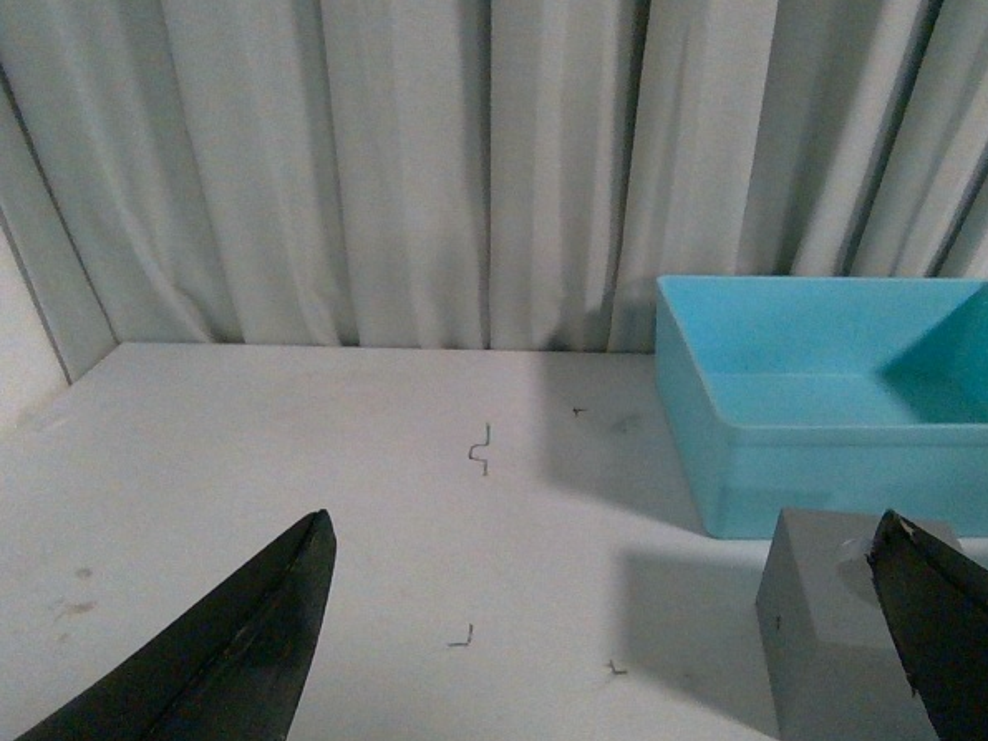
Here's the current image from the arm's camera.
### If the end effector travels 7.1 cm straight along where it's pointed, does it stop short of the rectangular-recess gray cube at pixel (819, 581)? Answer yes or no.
Yes.

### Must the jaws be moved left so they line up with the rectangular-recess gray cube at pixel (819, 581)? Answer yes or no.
No.

